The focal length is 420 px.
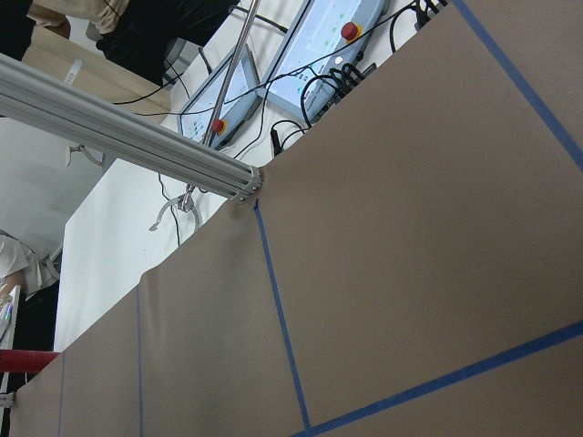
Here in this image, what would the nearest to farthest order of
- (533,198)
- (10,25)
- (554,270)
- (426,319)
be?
(554,270), (533,198), (426,319), (10,25)

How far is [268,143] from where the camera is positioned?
0.89 metres

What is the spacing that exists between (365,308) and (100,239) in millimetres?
1196

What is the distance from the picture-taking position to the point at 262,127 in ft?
3.01

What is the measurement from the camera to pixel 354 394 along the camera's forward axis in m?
0.48

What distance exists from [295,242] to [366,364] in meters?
0.20

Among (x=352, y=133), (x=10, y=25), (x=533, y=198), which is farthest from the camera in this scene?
(x=10, y=25)

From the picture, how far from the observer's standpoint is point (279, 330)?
1.924 ft

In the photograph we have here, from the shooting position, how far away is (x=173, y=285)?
0.81m

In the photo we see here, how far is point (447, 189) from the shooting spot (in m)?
0.46

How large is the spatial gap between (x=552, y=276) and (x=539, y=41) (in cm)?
24.2

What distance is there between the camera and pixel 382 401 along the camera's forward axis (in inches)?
17.78

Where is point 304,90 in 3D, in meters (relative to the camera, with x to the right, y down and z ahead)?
(0.020, -0.204, 0.680)

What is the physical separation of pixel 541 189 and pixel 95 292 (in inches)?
51.80

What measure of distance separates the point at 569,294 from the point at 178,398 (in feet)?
1.99

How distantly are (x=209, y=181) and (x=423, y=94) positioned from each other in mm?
335

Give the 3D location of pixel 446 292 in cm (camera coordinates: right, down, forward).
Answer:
(15.8, 7.8, 43.2)

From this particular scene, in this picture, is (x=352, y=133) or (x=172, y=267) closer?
(x=352, y=133)

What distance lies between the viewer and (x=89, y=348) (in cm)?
101.6

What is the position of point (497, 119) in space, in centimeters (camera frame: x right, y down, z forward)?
(21.6, -10.2, 44.2)

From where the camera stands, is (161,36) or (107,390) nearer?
(107,390)

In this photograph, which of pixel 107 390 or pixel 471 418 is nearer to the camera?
pixel 471 418

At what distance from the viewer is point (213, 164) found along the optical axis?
24.83 inches
